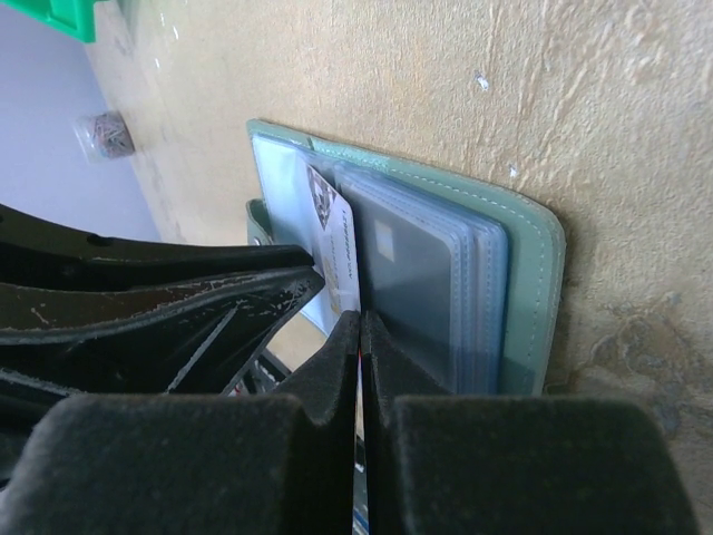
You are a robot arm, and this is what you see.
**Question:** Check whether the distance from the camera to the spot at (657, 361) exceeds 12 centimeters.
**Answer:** No.

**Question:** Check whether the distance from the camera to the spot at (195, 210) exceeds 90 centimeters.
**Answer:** No.

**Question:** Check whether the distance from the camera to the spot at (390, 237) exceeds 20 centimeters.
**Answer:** No.

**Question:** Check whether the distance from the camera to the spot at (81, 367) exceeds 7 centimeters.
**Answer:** Yes.

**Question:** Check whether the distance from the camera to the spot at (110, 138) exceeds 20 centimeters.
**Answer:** Yes.

